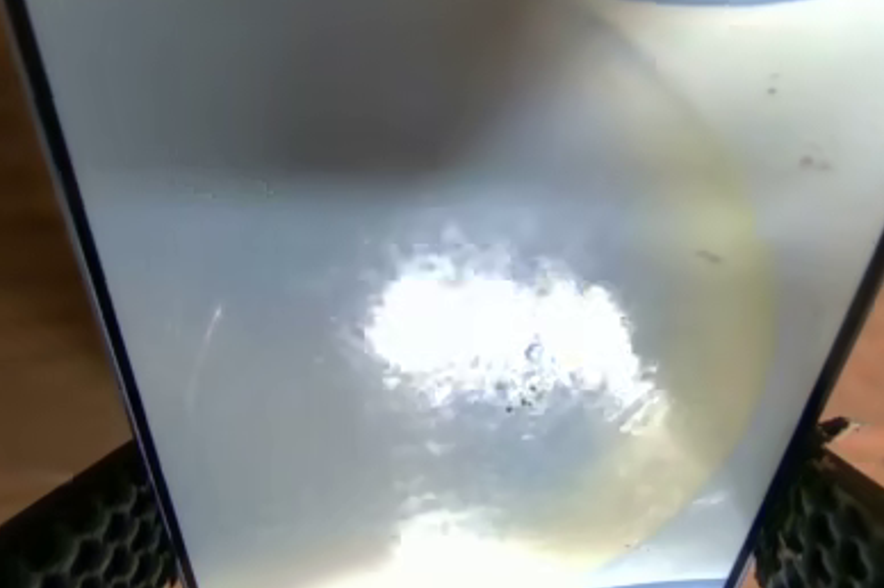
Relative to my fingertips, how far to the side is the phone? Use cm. 0.6 centimetres to the right
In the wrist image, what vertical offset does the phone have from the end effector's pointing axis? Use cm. 5.6 centimetres up
